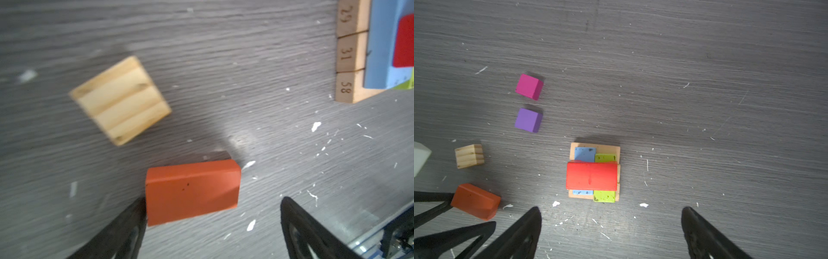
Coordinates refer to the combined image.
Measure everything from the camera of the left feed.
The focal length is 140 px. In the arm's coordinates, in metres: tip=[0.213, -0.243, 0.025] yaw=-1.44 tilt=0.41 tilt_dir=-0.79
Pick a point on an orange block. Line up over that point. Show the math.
Orange block: at (191, 190)
Spot straight below the gripper: (209, 205)
Gap right in the image ≈ -0.011 m
Gap up in the image ≈ 0.013 m
Image right, in the arm's axes = (cos(yaw), sin(yaw)) = (cos(-1.44), sin(-1.44)) = (0.130, -0.991)
Image up, in the arm's axes = (-sin(yaw), cos(yaw)) = (0.991, 0.130)
Move = gap right × image right + gap up × image up = -0.011 × (0.130, -0.991) + 0.013 × (0.991, 0.130) = (0.011, 0.013) m
Goal = tip + move = (0.213, -0.243) + (0.011, 0.013) = (0.224, -0.230) m
Length of the move = √(0.011² + 0.013²) = 0.017 m
Lined up before moving (within 0.02 m)? 0.017 < 0.02, so yes
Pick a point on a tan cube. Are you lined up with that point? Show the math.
Tan cube: at (120, 100)
Spot straight below the gripper: (209, 205)
Gap right in the image ≈ -0.043 m
Gap up in the image ≈ 0.065 m
Image right, in the arm's axes = (cos(yaw), sin(yaw)) = (cos(-1.44), sin(-1.44)) = (0.130, -0.991)
Image up, in the arm's axes = (-sin(yaw), cos(yaw)) = (0.991, 0.130)
Move = gap right × image right + gap up × image up = -0.043 × (0.130, -0.991) + 0.065 × (0.991, 0.130) = (0.059, 0.051) m
Goal = tip + move = (0.213, -0.243) + (0.059, 0.051) = (0.272, -0.192) m
Length of the move = √(0.059² + 0.051²) = 0.078 m
Lined up (within 0.02 m)? 0.078 ≥ 0.02, so no
